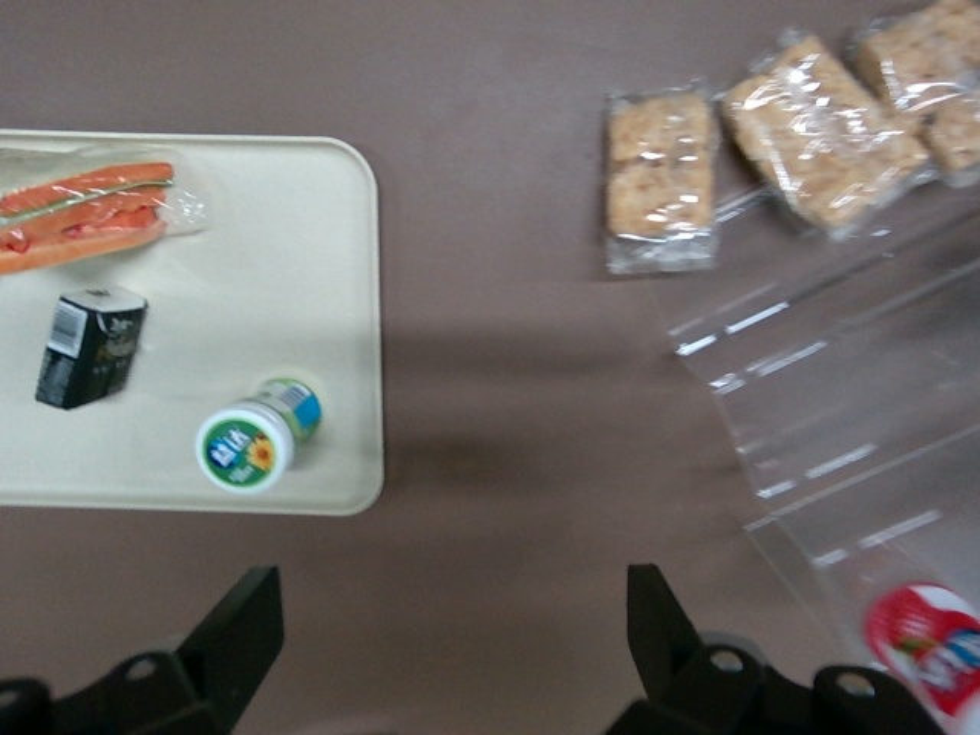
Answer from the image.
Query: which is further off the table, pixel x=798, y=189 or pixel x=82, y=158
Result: It's pixel x=798, y=189.
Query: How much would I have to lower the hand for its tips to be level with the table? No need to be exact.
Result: The tips are 11 in up.
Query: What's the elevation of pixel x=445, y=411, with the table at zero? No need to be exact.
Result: It's 0 in up.
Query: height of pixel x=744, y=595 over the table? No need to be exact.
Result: It's 0 in up.
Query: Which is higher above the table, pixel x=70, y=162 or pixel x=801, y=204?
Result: It's pixel x=801, y=204.
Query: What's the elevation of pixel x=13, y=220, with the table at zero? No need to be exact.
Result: It's 4 in up.
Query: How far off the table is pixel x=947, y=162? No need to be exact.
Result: It's 2 in up.
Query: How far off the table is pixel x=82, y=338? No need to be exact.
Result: It's 2 in up.
